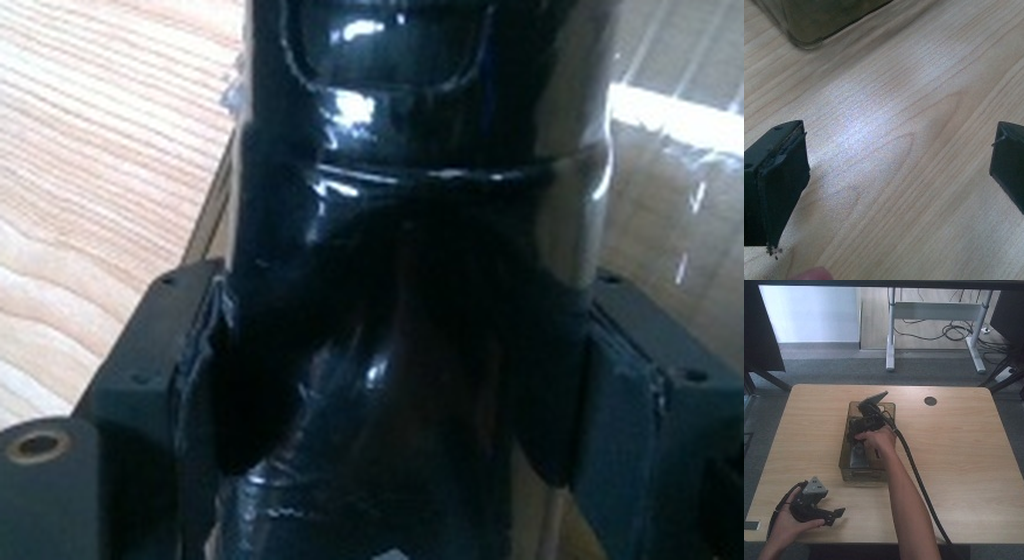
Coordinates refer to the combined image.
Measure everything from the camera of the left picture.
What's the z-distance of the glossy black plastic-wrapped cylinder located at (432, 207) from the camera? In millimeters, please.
approximately 69 millimeters
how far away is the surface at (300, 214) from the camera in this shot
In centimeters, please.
approximately 7.2 centimeters
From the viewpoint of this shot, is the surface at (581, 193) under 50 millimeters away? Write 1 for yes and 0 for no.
0
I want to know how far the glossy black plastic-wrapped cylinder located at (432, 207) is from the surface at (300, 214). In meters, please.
approximately 0.013 meters
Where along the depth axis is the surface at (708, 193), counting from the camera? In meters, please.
approximately 0.147 meters
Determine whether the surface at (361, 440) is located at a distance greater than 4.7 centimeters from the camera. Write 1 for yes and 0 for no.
1
